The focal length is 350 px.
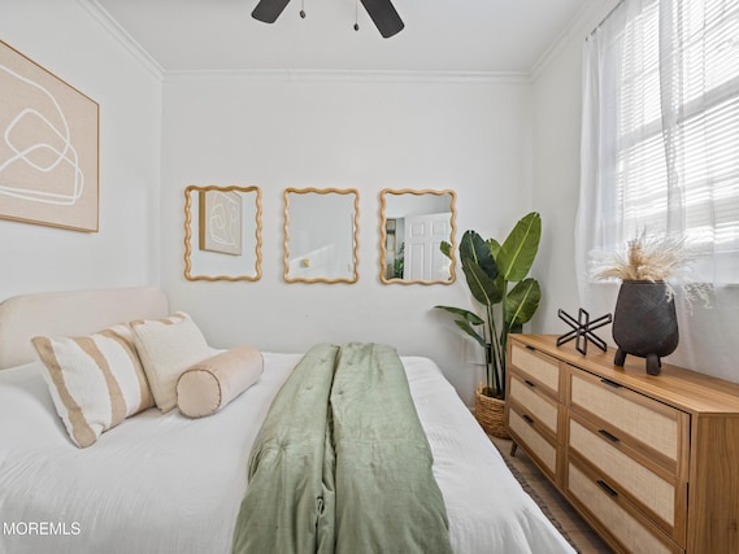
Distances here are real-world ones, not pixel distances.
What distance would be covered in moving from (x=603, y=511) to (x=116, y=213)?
297cm

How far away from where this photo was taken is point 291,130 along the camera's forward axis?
2.71 meters

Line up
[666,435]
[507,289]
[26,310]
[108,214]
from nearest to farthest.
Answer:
[666,435], [26,310], [108,214], [507,289]

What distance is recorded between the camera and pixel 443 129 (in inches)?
107

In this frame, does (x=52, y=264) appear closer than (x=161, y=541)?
No

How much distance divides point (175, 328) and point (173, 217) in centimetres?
143

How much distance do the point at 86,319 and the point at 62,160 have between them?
82cm

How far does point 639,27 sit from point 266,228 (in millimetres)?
2449

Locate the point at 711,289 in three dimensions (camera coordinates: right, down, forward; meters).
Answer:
(1.27, 0.05, 1.31)

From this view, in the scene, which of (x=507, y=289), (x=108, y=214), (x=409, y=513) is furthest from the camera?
(x=507, y=289)

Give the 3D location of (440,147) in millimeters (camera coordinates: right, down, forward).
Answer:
(555, -1014, 2725)

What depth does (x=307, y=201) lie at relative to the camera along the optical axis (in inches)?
107

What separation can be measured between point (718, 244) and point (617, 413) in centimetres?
71

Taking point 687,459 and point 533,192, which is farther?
point 533,192

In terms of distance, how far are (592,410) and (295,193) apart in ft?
7.54

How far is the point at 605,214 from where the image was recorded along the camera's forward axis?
6.19ft

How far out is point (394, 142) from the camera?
2718 millimetres

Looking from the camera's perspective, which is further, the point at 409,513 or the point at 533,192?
the point at 533,192

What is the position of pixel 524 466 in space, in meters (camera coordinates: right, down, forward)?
(0.90, 1.11, 2.06)

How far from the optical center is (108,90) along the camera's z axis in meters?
2.15

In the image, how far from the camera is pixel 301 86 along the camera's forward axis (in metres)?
2.69

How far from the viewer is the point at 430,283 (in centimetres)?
271

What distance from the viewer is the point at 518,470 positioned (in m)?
2.02
